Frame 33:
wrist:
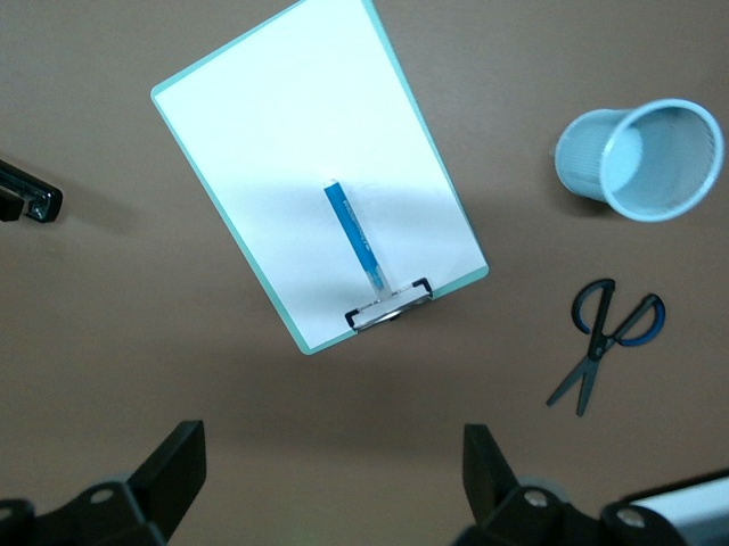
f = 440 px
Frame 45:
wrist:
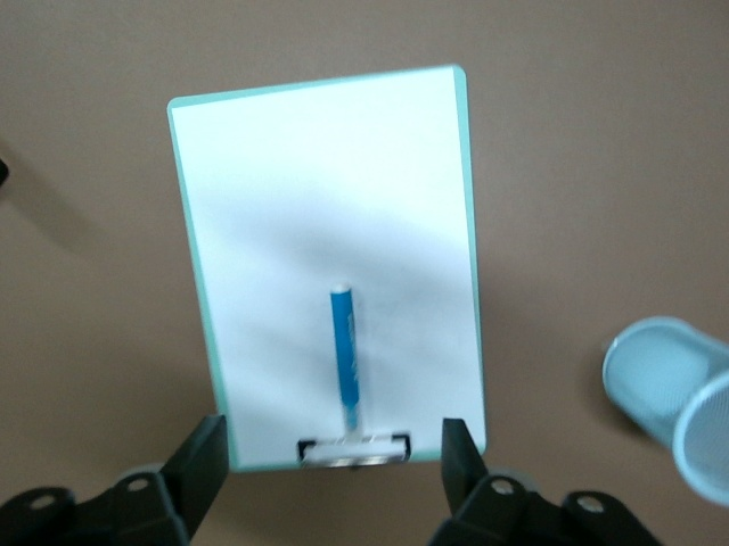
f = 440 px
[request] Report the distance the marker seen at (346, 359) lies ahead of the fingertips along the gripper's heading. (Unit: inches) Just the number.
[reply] 7.0
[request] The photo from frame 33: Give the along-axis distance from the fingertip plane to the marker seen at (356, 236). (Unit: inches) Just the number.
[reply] 11.1
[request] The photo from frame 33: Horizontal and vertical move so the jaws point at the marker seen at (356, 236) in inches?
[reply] right by 0.1, up by 2.6
